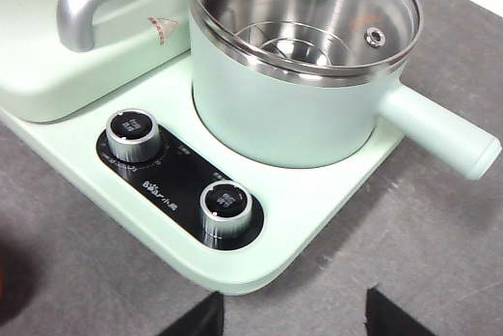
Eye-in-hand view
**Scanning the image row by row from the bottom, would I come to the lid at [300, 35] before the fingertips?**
no

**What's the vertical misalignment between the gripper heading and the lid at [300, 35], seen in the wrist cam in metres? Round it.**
0.07 meters up

